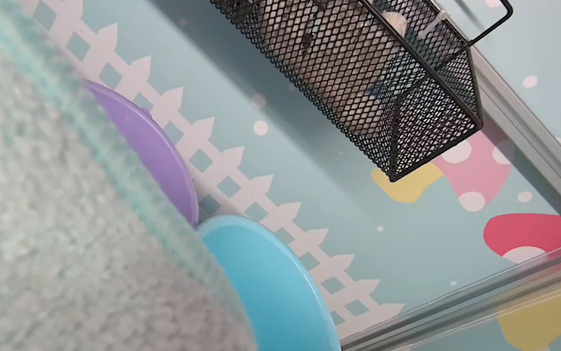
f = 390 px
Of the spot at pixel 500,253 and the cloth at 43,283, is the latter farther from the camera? No
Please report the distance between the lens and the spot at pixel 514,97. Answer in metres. ~0.498 metres
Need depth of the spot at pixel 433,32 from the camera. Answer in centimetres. ~46.7 centimetres
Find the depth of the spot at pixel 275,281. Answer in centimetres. ~48.9 centimetres
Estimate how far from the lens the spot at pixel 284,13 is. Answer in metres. ~0.338 metres
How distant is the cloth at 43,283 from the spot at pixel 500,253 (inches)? ~27.2 inches
